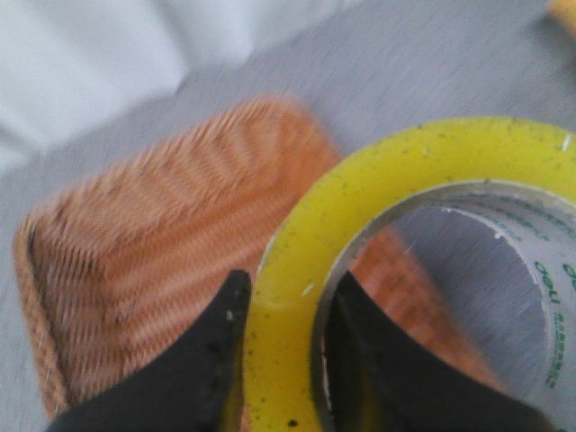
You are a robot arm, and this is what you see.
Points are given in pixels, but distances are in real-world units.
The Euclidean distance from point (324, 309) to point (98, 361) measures 28.2 centimetres.
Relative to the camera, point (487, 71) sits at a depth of 38.7 centimetres.
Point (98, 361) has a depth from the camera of 31.5 centimetres.
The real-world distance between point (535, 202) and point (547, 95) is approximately 32.9 centimetres.
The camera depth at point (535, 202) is 9.5 centimetres.
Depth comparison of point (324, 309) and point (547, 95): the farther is point (547, 95).
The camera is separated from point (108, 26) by 35.4 centimetres.
